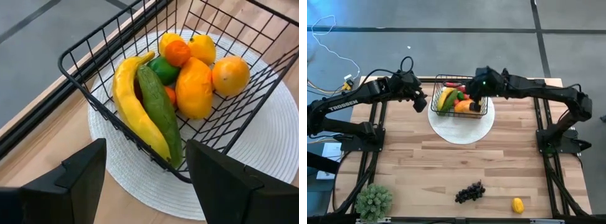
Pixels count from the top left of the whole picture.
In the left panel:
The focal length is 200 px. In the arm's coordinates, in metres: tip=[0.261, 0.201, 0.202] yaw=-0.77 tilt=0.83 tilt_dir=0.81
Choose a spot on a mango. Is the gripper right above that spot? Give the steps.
Mango: at (194, 87)
Where the gripper would land: (140, 192)
Offset right in the image ≈ 0.089 m
Offset up in the image ≈ 0.153 m
Image right, in the arm's axes = (cos(yaw), sin(yaw)) = (cos(-0.77), sin(-0.77)) = (0.718, -0.696)
Image up, in the arm's axes = (-sin(yaw), cos(yaw)) = (0.696, 0.718)
Move = offset right · image right + offset up · image up = 0.089 · (0.718, -0.696) + 0.153 · (0.696, 0.718) = (0.170, 0.048) m
New position = tip + move = (0.261, 0.201) + (0.170, 0.048) = (0.431, 0.249) m
Length of the move = √(0.170² + 0.048²) = 0.177 m
Lined up (within 0.02 m)? 0.177 ≥ 0.02, so no
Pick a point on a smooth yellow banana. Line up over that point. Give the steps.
Smooth yellow banana: at (133, 102)
Where the gripper would land: (140, 192)
Offset right in the image ≈ -0.009 m
Offset up in the image ≈ 0.122 m
Image right, in the arm's axes = (cos(yaw), sin(yaw)) = (cos(-0.77), sin(-0.77)) = (0.718, -0.696)
Image up, in the arm's axes = (-sin(yaw), cos(yaw)) = (0.696, 0.718)
Move = offset right · image right + offset up · image up = -0.009 · (0.718, -0.696) + 0.122 · (0.696, 0.718) = (0.078, 0.094) m
New position = tip + move = (0.261, 0.201) + (0.078, 0.094) = (0.339, 0.295) m
Length of the move = √(0.078² + 0.094²) = 0.122 m
Lined up before the move (within 0.02 m)? 0.122 ≥ 0.02, so no
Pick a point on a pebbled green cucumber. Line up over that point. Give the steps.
Pebbled green cucumber: at (161, 112)
Where the gripper would land: (140, 192)
Offset right in the image ≈ 0.033 m
Offset up in the image ≈ 0.108 m
Image right, in the arm's axes = (cos(yaw), sin(yaw)) = (cos(-0.77), sin(-0.77)) = (0.718, -0.696)
Image up, in the arm's axes = (-sin(yaw), cos(yaw)) = (0.696, 0.718)
Move = offset right · image right + offset up · image up = 0.033 · (0.718, -0.696) + 0.108 · (0.696, 0.718) = (0.099, 0.055) m
New position = tip + move = (0.261, 0.201) + (0.099, 0.055) = (0.360, 0.256) m
Length of the move = √(0.099² + 0.055²) = 0.113 m
Lined up before the move (within 0.02 m)? 0.113 ≥ 0.02, so no
